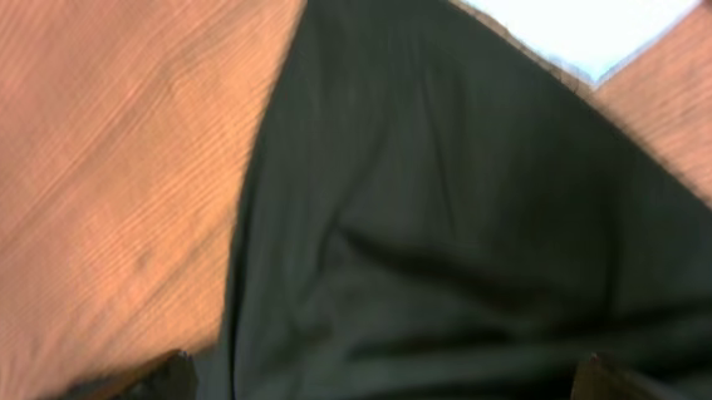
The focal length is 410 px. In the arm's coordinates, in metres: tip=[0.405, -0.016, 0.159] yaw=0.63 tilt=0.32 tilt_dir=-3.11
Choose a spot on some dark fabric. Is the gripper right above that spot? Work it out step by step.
Dark fabric: pixel (472, 245)
Spot straight below the gripper: (457, 215)
Gap right in the image ≈ 0.011 m
Gap up in the image ≈ -0.018 m
Image right, in the arm's axes = (cos(yaw), sin(yaw)) = (cos(0.63), sin(0.63)) = (0.808, 0.589)
Image up, in the arm's axes = (-sin(yaw), cos(yaw)) = (-0.589, 0.808)
Move = gap right · image right + gap up · image up = 0.011 · (0.808, 0.589) + (-0.018) · (-0.589, 0.808) = (0.019, -0.008) m
Target = tip + move = (0.405, -0.016) + (0.019, -0.008) = (0.424, -0.024) m
Length of the move = √(0.019² + (-0.008)²) = 0.021 m
Lined up (within 0.02 m)? 0.021 ≥ 0.02, so no
